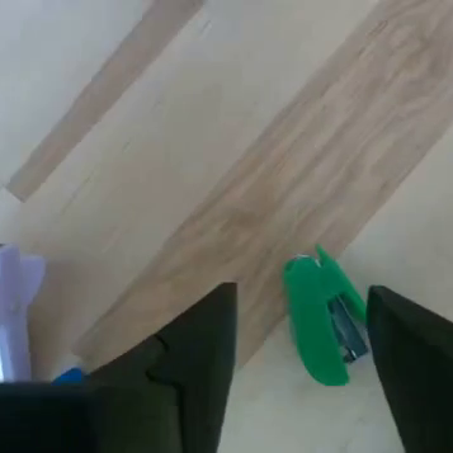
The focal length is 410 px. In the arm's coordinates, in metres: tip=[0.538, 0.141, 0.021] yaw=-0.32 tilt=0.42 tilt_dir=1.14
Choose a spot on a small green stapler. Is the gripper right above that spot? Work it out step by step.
Small green stapler: pixel (321, 319)
Going straight down, the gripper lands at: (292, 291)
Error right in the image ~ 0.009 m
Error up in the image ~ -0.009 m
Image right, in the arm's axes = (cos(yaw), sin(yaw)) = (cos(-0.32), sin(-0.32)) = (0.949, -0.315)
Image up, in the arm's axes = (-sin(yaw), cos(yaw)) = (0.315, 0.949)
Move = error right * image right + error up * image up = 0.009 * (0.949, -0.315) + (-0.009) * (0.315, 0.949) = (0.006, -0.011) m
Target = tip + move = (0.538, 0.141) + (0.006, -0.011) = (0.544, 0.130) m
Distance to move = sqrt(0.006**2 + (-0.011)**2) = 0.013 m
Lined up (within 0.02 m)? 0.013 < 0.02, so yes
